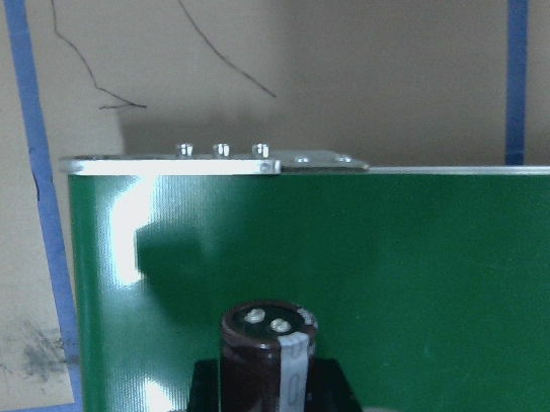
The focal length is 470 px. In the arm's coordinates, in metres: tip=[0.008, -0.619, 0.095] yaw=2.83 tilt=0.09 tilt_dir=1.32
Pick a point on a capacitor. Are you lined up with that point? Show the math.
Capacitor: at (268, 381)
Spot straight below the gripper: (264, 388)
Gap right in the picture ~ -0.001 m
Gap up in the picture ~ 0.016 m
Picture right, in the arm's axes = (cos(yaw), sin(yaw)) = (cos(2.83), sin(2.83)) = (-0.952, 0.307)
Picture up, in the arm's axes = (-sin(yaw), cos(yaw)) = (-0.307, -0.952)
Move = gap right * picture right + gap up * picture up = -0.001 * (-0.952, 0.307) + 0.016 * (-0.307, -0.952) = (-0.004, -0.016) m
Goal = tip + move = (0.008, -0.619) + (-0.004, -0.016) = (0.004, -0.635) m
Length of the move = sqrt((-0.004)**2 + (-0.016)**2) = 0.016 m
Lined up (within 0.02 m)? 0.016 < 0.02, so yes
